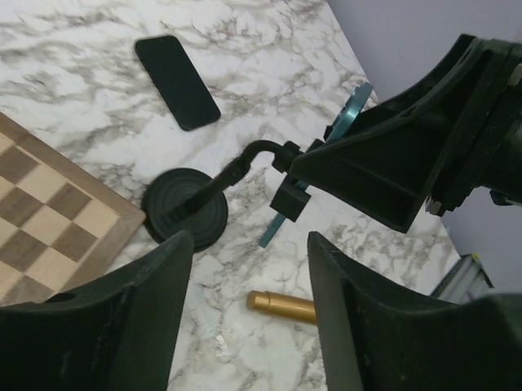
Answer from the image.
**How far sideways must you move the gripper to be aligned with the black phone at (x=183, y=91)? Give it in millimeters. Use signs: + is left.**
108

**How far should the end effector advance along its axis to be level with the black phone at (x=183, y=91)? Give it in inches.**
13.2

